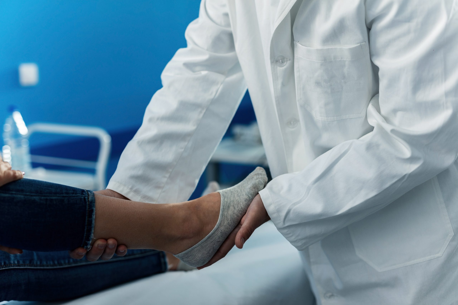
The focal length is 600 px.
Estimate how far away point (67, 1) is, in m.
2.442
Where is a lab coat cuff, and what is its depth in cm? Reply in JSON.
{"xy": [278, 219], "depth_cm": 109.2}
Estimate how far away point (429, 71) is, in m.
0.994
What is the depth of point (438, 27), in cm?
98.2
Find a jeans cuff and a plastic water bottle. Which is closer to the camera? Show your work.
Jeans cuff: pixel (89, 220), depth: about 102.0 cm
Plastic water bottle: pixel (16, 141), depth: about 229.4 cm
Compare the depths: 102.0 < 229.4
Closer: jeans cuff
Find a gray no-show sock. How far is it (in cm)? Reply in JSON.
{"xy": [226, 217], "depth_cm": 113.9}
